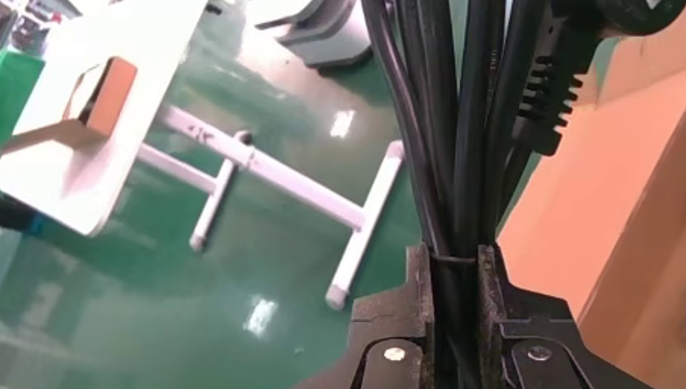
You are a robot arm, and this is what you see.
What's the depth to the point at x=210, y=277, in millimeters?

That's 2098 mm.

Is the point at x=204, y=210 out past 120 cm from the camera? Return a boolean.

True

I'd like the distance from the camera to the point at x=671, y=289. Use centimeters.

Estimated at 37.8 cm.

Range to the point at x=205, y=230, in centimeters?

Its depth is about 219.6 cm.

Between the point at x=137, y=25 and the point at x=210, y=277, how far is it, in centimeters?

About 88.7 cm apart.

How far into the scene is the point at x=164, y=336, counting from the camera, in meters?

Roughly 2.156 m.

